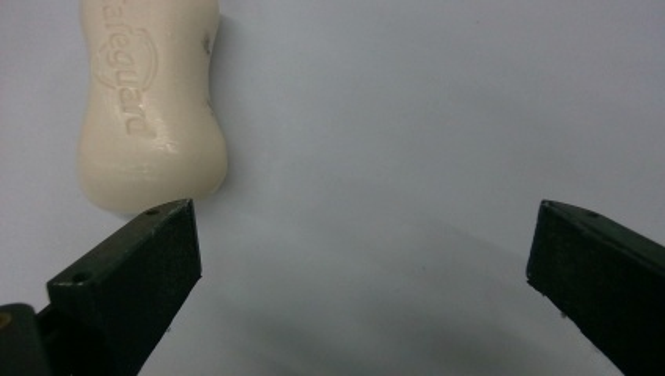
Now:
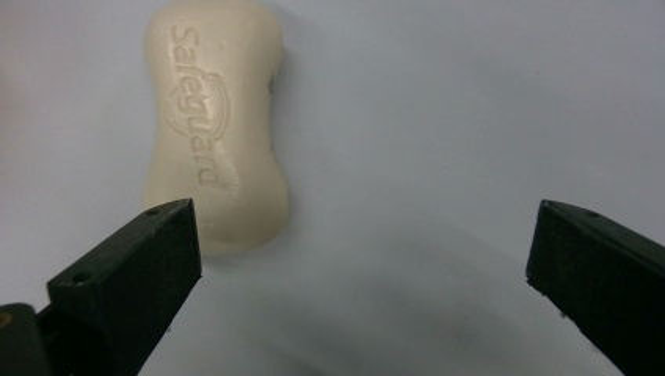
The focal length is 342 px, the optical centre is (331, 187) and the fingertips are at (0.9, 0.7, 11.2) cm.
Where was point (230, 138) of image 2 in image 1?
[158, 89]
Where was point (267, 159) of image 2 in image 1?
[201, 111]
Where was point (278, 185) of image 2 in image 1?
[214, 137]
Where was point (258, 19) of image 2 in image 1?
out of view
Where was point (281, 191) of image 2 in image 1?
[218, 143]
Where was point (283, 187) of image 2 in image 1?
[220, 139]
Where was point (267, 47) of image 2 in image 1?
[200, 8]
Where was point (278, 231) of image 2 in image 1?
[216, 182]
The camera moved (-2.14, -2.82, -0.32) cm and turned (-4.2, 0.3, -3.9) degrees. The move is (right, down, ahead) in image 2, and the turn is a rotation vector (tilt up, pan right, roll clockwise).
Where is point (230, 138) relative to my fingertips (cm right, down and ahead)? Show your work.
Same point in image 1: (158, 89)
Lens distortion: small
With the camera's turn undone = (158, 89) rotated by (4.2, -0.3, 3.9) degrees = (159, 49)
Parallax in y = 49 - 138 = -89 px
Pixels from centre = 49 - 187 = -138 px
Depth = (focal length * move down - pixels from centre * move ahead) / parallax = (342 * (-2.82) - (-138) * (-0.32)) / (-89) = (-964.44 - 44.16) / (-89) = -1008.6 / (-89) = 11.3 cm
Right of the camera = (x - centre x) * depth / focal length = (230 - 331) * 11.3 / 342 = -3.3 cm
Down from the camera = (y - centre y) * depth / focal length = (138 - 187) * 11.3 / 342 = -1.6 cm
From the fingertips = (right, down, depth) - fingertips = (-3.3, -1.6, 11.3) - (0.9, 0.7, 11.2) = (-4.2, -2.3, 0.1) cm
Would the fingertips close on that exact spot? no
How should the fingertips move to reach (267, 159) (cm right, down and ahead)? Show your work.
Same point in image 1: (201, 111)
Lens distortion: small
With the camera's turn undone = (201, 111) rotated by (4.2, -0.3, 3.9) degrees = (203, 75)
Parallax in y = 75 - 159 = -84 px
Pixels from centre = 75 - 187 = -112 px
Depth = (focal length * move down - pixels from centre * move ahead) / parallax = (342 * (-2.82) - (-112) * (-0.32)) / (-84) = (-964.44 - 35.84) / (-84) = -1000.28 / (-84) = 11.9 cm
Right of the camera = (x - centre x) * depth / focal length = (267 - 331) * 11.9 / 342 = -2.2 cm
Down from the camera = (y - centre y) * depth / focal length = (159 - 187) * 11.9 / 342 = -1.0 cm
From the fingertips = (right, down, depth) - fingertips = (-2.2, -1.0, 11.9) - (0.9, 0.7, 11.2) = (-3.1, -1.7, 0.7) cm
Would the fingertips close on that exact spot? maybe
